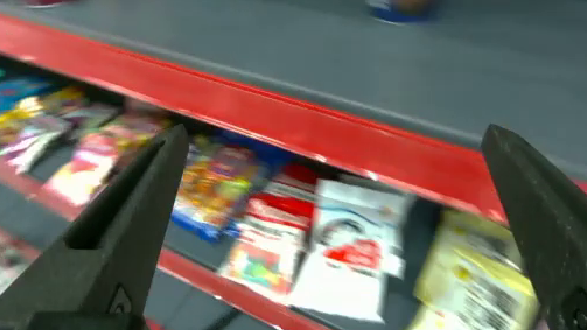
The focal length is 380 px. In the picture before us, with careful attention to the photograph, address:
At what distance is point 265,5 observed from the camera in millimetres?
420

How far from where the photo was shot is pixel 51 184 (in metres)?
0.81

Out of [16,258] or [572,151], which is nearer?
[572,151]

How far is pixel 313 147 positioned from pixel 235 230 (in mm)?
445

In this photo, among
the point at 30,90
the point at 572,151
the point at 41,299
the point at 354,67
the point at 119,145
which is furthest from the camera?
the point at 30,90

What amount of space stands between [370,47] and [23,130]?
90.5 cm

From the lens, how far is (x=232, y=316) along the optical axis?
1.01 metres

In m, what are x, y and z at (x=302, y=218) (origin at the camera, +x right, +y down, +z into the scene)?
(0.018, 0.092, 0.664)

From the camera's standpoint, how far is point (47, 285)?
0.07 m

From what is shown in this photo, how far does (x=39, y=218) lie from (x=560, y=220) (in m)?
1.47

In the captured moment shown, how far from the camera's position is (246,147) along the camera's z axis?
80.7cm

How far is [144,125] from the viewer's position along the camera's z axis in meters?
0.91

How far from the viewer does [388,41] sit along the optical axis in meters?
0.35

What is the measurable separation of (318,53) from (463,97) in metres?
0.13

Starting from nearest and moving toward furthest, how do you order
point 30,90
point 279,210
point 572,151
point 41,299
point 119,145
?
1. point 41,299
2. point 572,151
3. point 279,210
4. point 119,145
5. point 30,90

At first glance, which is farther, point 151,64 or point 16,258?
point 16,258

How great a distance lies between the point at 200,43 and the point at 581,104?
31.3cm

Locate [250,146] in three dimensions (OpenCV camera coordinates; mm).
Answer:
(-88, -39, 810)

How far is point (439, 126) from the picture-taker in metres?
0.25

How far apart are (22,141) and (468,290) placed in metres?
0.95

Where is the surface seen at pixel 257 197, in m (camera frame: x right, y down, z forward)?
(-0.064, 0.060, 0.709)

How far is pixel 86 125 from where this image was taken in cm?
93.5

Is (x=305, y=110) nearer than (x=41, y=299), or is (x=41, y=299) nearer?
(x=41, y=299)
